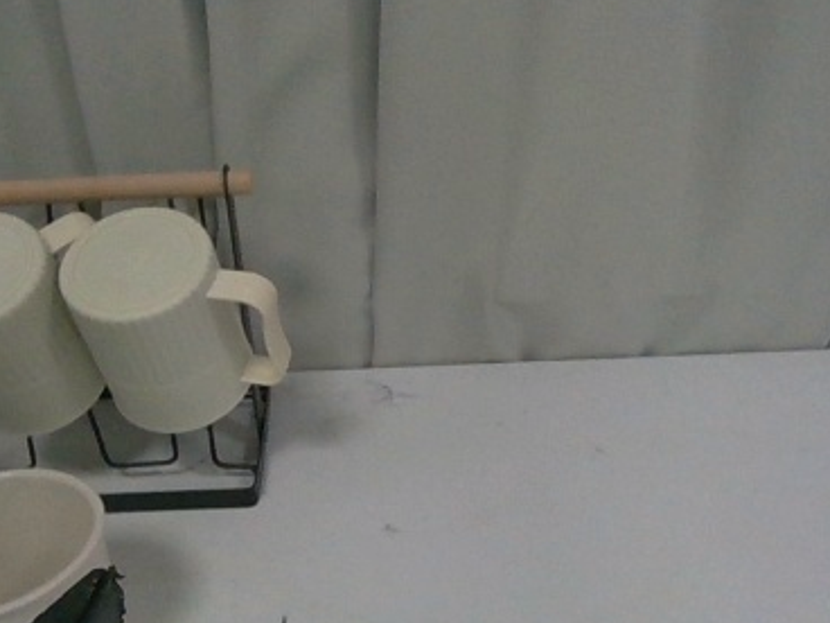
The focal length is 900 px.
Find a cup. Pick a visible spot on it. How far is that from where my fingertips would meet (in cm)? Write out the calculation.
Where the fingertips would meet: at (450, 574), depth ≈ 10.0 cm
Cup: at (149, 294), depth ≈ 41.5 cm
Forward = object depth − fingertip depth = 41.5 − 10.0 = 31.5 cm
Right of the fingertips ≈ -11.4 cm
Down from the fingertips ≈ -5.8 cm
Straight-line distance = √(forward² + right² + down²) = √(31.5² + (-11.4)² + (-5.8)²) = 34.0 cm
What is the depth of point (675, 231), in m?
0.572
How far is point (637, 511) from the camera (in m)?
0.502
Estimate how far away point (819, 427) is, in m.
0.566
